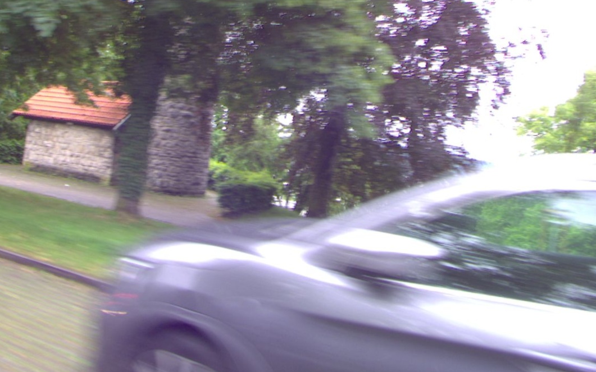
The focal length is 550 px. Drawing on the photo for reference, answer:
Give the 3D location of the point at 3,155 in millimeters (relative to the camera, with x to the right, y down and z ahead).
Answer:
(-15015, -1500, 27188)

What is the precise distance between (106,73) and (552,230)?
1357 cm

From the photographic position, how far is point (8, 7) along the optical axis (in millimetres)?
7171

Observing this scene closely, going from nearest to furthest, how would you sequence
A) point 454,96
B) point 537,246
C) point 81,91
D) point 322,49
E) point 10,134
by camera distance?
1. point 537,246
2. point 322,49
3. point 81,91
4. point 454,96
5. point 10,134

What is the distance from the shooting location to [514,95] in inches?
799

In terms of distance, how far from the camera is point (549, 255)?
191cm

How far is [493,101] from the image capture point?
832 inches

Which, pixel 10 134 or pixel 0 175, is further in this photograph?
pixel 10 134

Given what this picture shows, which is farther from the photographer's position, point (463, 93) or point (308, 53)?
point (463, 93)

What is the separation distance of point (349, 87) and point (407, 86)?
736 cm

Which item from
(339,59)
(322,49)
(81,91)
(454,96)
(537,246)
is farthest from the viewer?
(454,96)

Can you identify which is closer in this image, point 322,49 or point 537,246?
point 537,246

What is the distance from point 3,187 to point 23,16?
11540 millimetres

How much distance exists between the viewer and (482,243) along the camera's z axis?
1980 mm

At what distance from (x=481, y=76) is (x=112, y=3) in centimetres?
1590

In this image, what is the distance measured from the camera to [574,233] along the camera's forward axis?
194 centimetres

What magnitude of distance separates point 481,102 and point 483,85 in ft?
10.2

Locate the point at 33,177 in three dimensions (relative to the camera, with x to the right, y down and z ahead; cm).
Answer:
(-1126, -38, 2279)

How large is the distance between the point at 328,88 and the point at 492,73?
8671 mm

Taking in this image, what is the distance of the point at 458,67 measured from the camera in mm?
17748

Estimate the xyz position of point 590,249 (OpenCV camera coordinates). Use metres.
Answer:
(0.89, 0.18, 1.77)

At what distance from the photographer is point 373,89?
9958 mm

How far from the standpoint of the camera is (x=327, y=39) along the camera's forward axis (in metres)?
9.17
